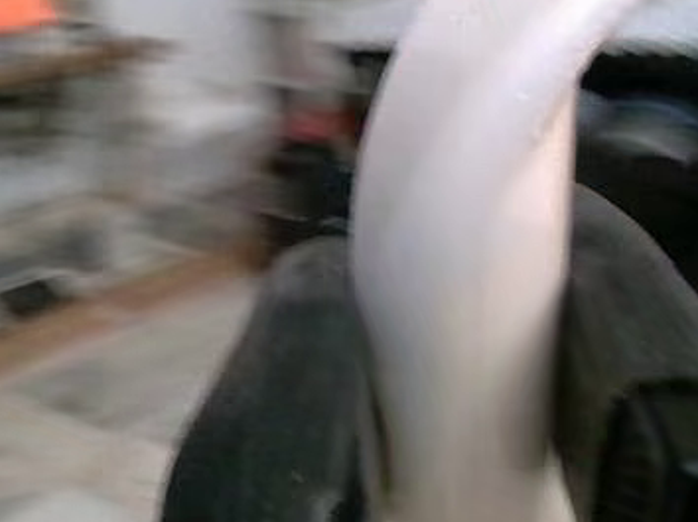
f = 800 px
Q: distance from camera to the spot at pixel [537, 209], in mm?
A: 67
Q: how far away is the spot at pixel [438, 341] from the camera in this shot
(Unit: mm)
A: 72
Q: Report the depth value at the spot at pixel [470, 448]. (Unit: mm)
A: 78
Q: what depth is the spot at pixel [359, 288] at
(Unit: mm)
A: 78
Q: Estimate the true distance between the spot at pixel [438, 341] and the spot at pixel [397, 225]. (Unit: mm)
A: 11
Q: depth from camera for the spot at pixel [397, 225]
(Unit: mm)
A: 71
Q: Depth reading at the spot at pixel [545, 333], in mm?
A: 73
